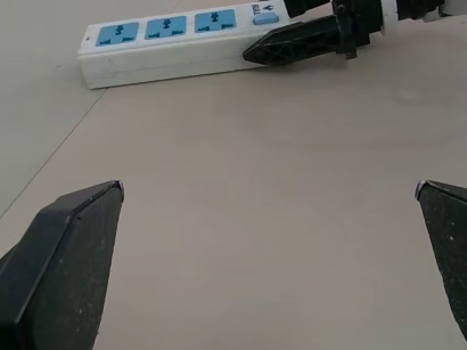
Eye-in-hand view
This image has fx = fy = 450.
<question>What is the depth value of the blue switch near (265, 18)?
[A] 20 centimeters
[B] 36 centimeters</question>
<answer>B</answer>
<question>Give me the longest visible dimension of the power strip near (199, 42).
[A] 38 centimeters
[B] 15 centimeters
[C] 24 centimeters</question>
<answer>B</answer>
